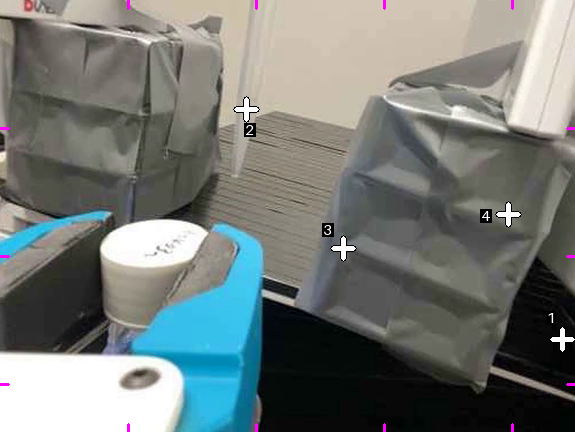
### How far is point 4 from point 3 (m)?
0.071 meters

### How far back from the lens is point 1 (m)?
0.265 meters

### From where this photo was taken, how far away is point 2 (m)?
0.224 meters

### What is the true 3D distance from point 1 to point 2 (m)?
0.202 meters

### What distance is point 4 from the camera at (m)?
0.199 meters

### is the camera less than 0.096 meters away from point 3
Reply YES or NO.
NO

